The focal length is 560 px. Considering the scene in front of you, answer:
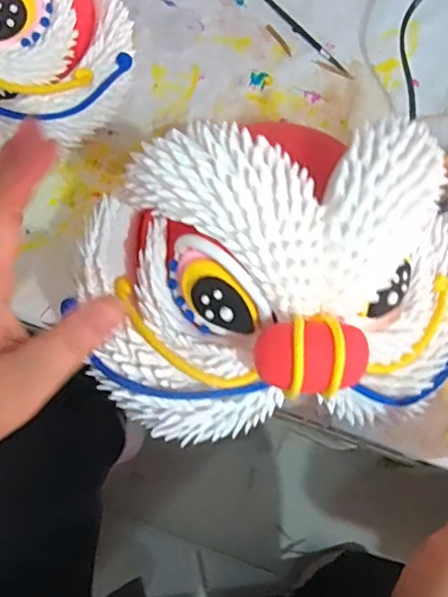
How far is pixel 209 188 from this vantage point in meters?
0.250

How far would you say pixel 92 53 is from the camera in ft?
1.315

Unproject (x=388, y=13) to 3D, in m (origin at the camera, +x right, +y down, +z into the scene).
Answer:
(0.141, -0.246, 0.467)

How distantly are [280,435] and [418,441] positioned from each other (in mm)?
547

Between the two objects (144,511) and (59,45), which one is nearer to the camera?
(59,45)

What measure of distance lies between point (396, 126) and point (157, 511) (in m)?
0.777

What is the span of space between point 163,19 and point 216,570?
748mm

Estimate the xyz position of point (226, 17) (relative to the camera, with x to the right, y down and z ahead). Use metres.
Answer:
(0.002, -0.242, 0.474)

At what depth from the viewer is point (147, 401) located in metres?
0.304

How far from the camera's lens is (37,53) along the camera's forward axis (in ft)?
1.214

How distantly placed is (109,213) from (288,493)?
0.664 metres

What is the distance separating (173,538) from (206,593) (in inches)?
3.56

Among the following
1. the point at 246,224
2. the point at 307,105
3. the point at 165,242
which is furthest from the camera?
the point at 307,105

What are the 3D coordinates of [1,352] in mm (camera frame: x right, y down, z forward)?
(-95, 23, 242)

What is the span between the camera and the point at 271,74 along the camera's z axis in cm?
45.5

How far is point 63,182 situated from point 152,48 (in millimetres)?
142

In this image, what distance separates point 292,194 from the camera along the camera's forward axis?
0.818 ft

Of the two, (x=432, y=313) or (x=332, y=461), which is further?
(x=332, y=461)

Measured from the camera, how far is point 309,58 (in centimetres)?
45.8

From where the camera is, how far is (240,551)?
2.827 ft

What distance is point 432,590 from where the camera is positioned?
241 mm

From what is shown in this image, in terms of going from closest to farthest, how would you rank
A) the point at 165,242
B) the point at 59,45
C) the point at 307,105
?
the point at 165,242 → the point at 59,45 → the point at 307,105

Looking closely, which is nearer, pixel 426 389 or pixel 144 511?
pixel 426 389
